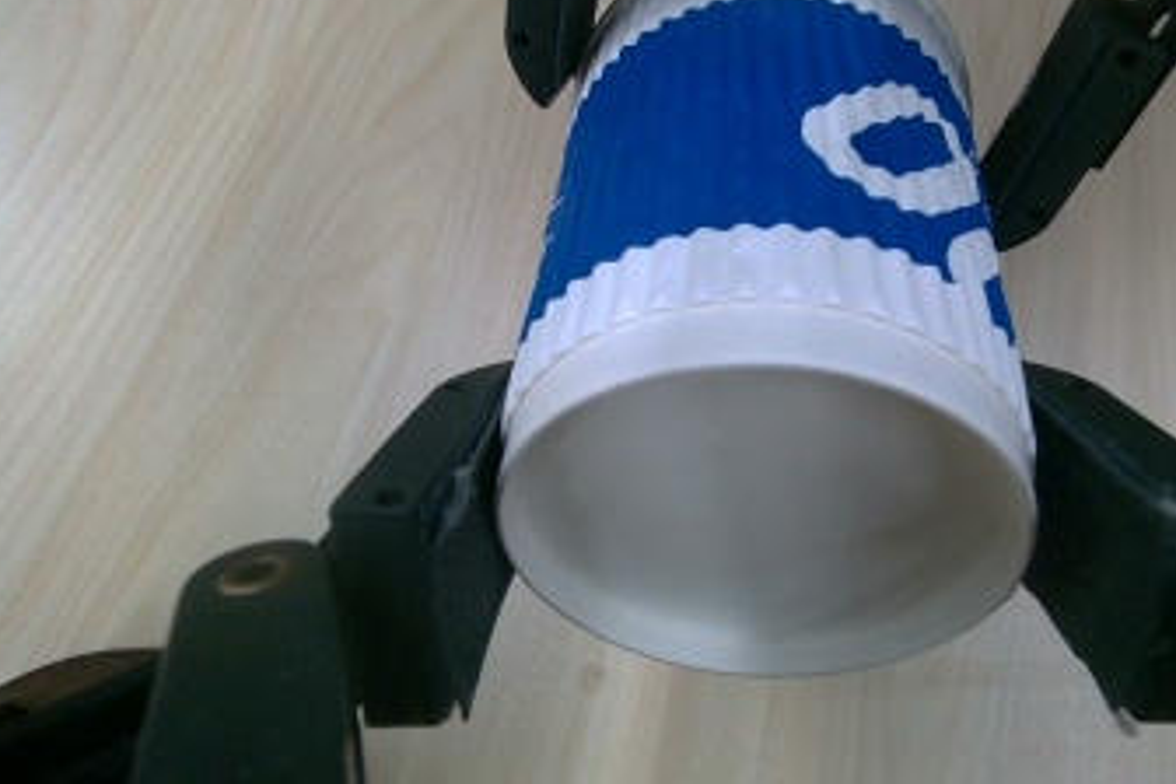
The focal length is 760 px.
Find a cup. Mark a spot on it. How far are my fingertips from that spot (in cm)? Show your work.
Where the fingertips would meet: at (751, 415), depth ≈ 11.4 cm
Cup: at (771, 498), depth ≈ 7.6 cm
Forward = object depth - fingertip depth = 7.6 - 11.4 = -3.8 cm
Right of the fingertips ≈ -0.1 cm
Down from the fingertips ≈ 0.6 cm
Straight-line distance = √(forward² + right² + down²) = √((-3.8)² + (-0.1)² + 0.6²) = 3.8 cm
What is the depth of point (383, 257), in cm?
22.1
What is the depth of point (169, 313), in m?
0.21
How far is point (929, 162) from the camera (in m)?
0.08
